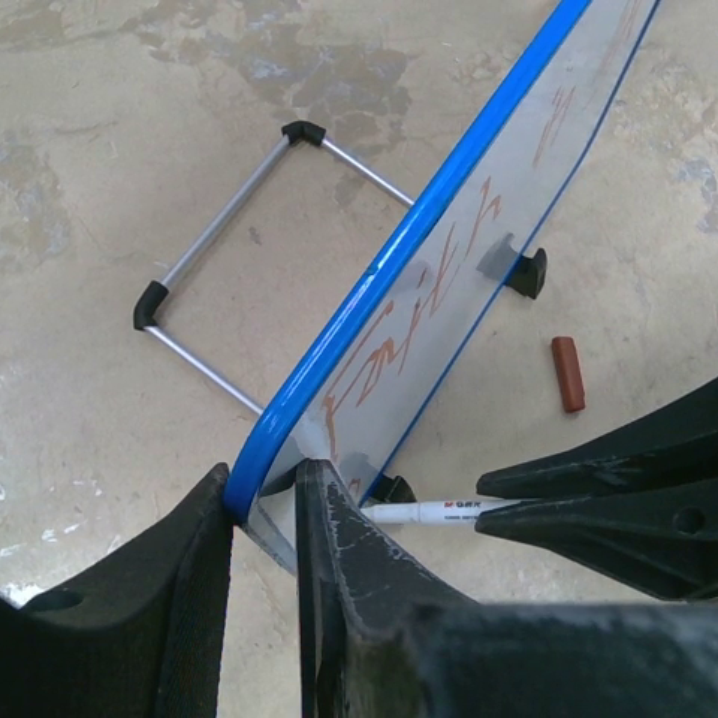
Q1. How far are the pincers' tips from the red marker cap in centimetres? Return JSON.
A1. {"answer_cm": 26.1}

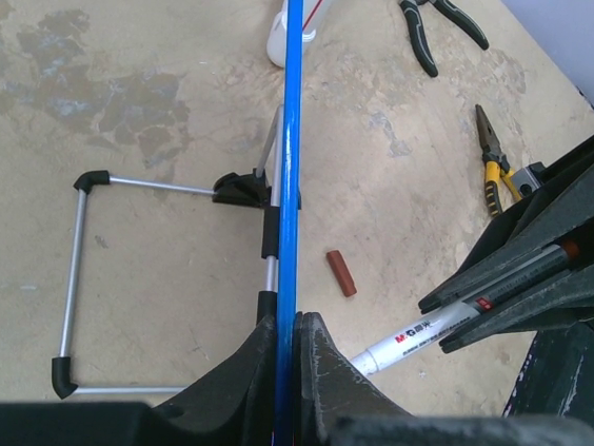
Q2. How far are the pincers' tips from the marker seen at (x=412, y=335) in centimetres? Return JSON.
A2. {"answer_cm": 4.9}

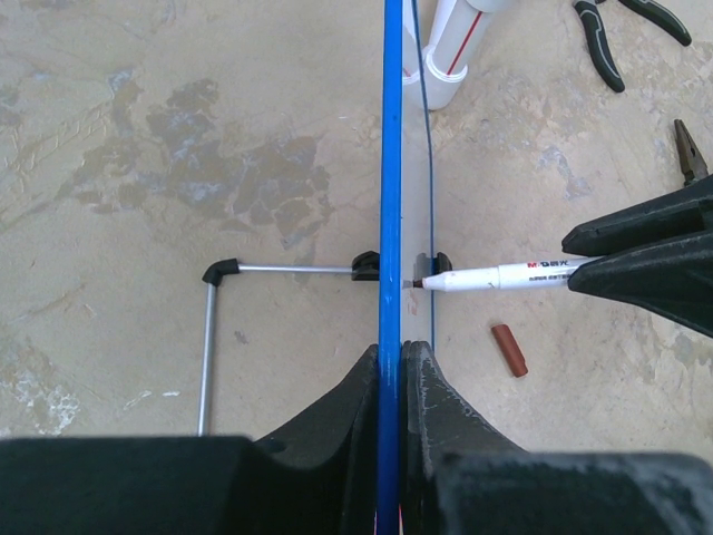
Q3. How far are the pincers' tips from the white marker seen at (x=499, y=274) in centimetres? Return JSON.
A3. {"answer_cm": 5.1}

